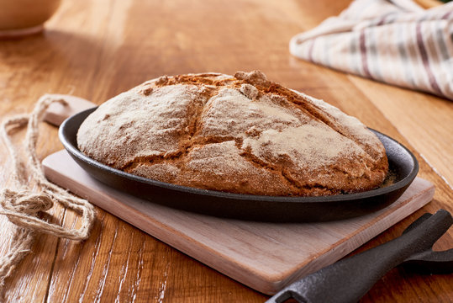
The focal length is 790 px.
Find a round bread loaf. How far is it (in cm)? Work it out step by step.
Position in the image: (234, 136)
Opposite edges: (85, 121), (385, 154)
Size in pixels = √((385 − 85)² + (154 − 121)²) = 302 px
Real size ≈ 24.0 cm
Depth = focal length × real size ÷ size in pixels = 790 × 24.0 ÷ 302 = 62.8 cm
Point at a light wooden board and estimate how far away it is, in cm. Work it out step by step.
Position in the image: (241, 238)
Opposite edges: (46, 174), (423, 204)
Size in pixels = √((423 − 46)² + (204 − 174)²) = 378 px
Real size ≈ 28.9 cm
Depth = focal length × real size ÷ size in pixels = 790 × 28.9 ÷ 378 = 60.4 cm
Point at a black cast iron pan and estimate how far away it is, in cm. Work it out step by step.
Position in the image: (250, 201)
Opposite edges: (71, 156), (397, 199)
Size in pixels = √((397 − 71)² + (199 − 156)²) = 329 px
Real size ≈ 25.2 cm
Depth = focal length × real size ÷ size in pixels = 790 × 25.2 ÷ 329 = 60.5 cm
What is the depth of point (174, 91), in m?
0.663
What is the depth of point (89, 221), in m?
0.634
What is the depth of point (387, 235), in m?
0.634
